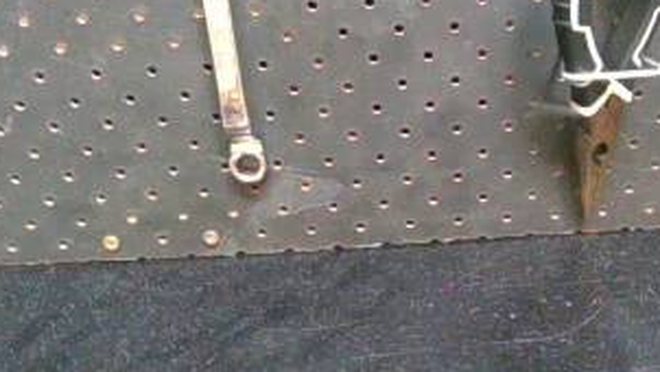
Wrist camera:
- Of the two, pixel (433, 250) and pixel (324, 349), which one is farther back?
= pixel (433, 250)
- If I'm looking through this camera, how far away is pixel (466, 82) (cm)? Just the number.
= 34
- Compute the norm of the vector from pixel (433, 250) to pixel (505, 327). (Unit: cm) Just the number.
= 7
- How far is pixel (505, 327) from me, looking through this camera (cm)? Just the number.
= 32
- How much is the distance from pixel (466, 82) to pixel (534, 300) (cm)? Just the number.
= 11
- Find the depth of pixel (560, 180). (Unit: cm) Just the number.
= 36
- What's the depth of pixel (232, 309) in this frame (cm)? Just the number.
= 35
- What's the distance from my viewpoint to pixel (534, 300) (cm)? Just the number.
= 33
